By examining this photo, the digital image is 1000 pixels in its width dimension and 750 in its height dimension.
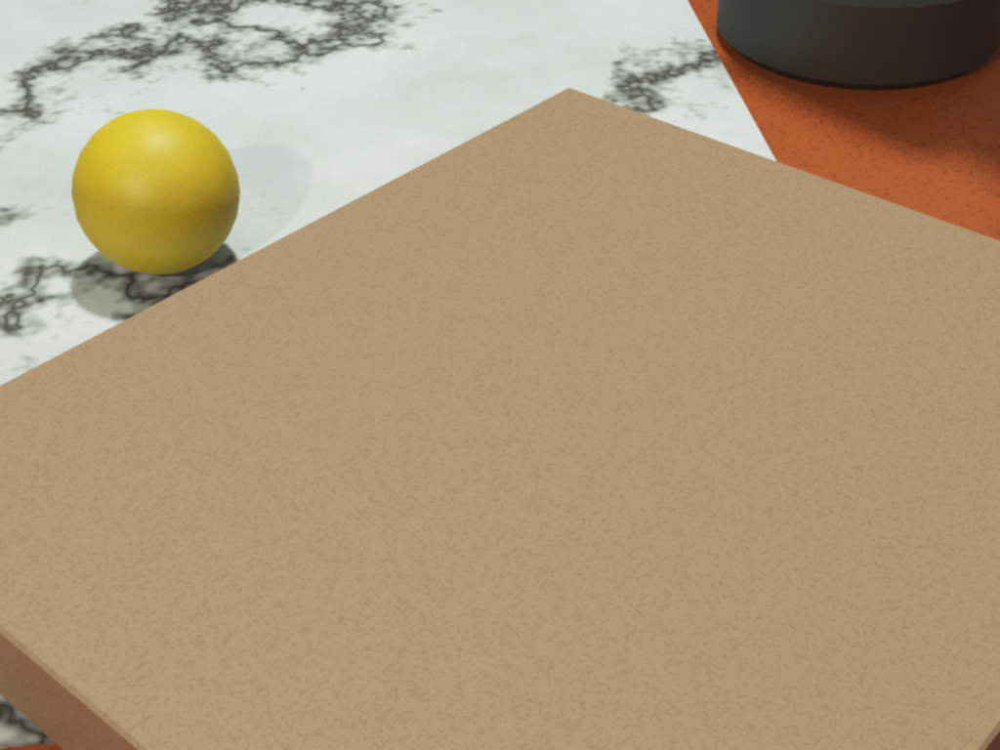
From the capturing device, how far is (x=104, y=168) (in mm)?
382

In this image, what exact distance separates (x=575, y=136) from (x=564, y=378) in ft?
0.383

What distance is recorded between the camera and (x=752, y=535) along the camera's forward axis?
0.931 ft

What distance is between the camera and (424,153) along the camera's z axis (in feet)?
1.528

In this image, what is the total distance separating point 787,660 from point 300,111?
296 mm

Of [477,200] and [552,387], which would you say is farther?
[477,200]

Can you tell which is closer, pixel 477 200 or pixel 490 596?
pixel 490 596

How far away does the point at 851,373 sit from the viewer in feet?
1.069

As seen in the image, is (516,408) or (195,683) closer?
(195,683)

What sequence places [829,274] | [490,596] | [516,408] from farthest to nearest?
[829,274], [516,408], [490,596]

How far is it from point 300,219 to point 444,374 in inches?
4.89

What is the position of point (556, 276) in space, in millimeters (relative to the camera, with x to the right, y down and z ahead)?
(14, -24, 360)

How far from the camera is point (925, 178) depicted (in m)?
0.449

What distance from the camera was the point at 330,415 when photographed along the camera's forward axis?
0.317 meters

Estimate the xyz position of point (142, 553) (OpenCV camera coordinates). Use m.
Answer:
(-0.069, 0.034, 0.283)

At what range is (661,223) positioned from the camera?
38.0 cm

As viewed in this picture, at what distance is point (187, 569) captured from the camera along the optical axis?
0.915 ft

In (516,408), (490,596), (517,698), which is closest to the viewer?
(517,698)

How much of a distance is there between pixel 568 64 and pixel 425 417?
0.238m

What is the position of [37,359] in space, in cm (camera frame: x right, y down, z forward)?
(-11.9, -0.4, 37.8)

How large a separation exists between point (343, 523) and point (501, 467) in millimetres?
35

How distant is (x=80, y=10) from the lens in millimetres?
566

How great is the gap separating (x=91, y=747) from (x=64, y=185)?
23.6 centimetres
